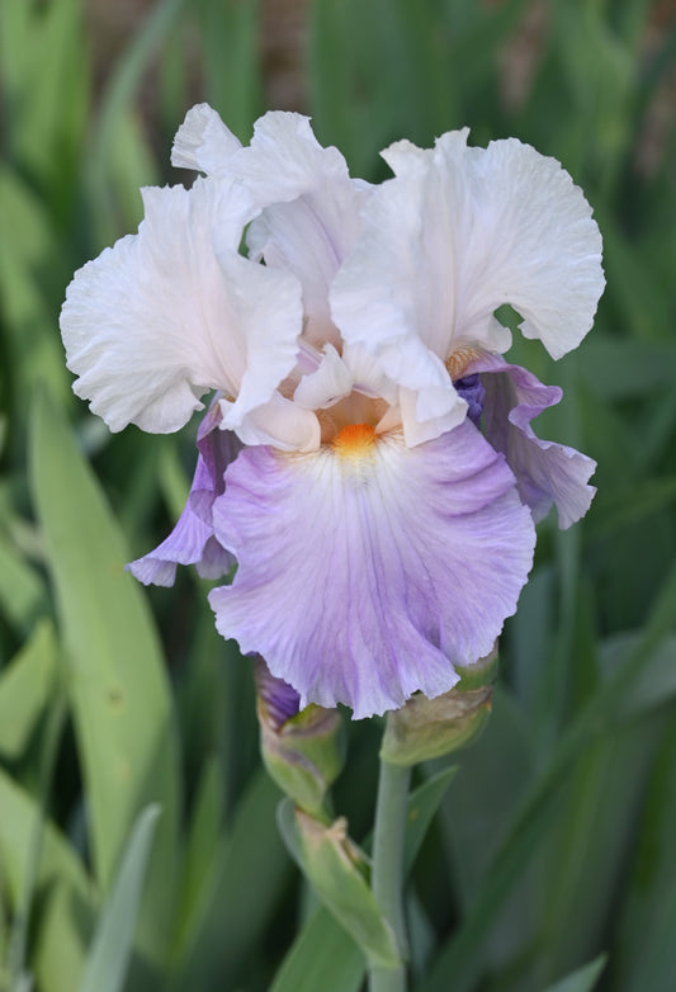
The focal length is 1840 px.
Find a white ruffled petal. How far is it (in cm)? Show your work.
Location: (467, 263)
Endpoints: (360, 344), (571, 182)
Span in the image = sqrt((571 - 360)^2 + (344 - 182)^2) = 266 px
Actual span ≈ 5.9 cm
Distance = focal length * actual span / span in the image = 1840 * 5.9 / 266 = 40.8 cm
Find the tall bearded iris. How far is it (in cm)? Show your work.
Location: (350, 388)
Endpoints: (305, 119), (401, 703)
Span in the image = sqrt((401 - 305)^2 + (703 - 119)^2) = 592 px
Actual span ≈ 13.2 cm
Distance = focal length * actual span / span in the image = 1840 * 13.2 / 592 = 41.0 cm
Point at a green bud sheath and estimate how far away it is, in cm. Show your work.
Location: (298, 744)
Endpoints: (260, 660), (322, 815)
Span in the image = sqrt((322 - 260)^2 + (815 - 660)^2) = 167 px
Actual span ≈ 4.2 cm
Distance = focal length * actual span / span in the image = 1840 * 4.2 / 167 = 46.3 cm
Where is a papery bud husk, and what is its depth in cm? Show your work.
Location: (345, 886)
Endpoints: (298, 809), (391, 967)
Span in the image = sqrt((391 - 298)^2 + (967 - 809)^2) = 183 px
Actual span ≈ 4.6 cm
Distance = focal length * actual span / span in the image = 1840 * 4.6 / 183 = 46.3 cm
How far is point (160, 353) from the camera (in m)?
0.429
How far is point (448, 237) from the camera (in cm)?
40.9
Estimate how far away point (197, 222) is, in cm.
41.0
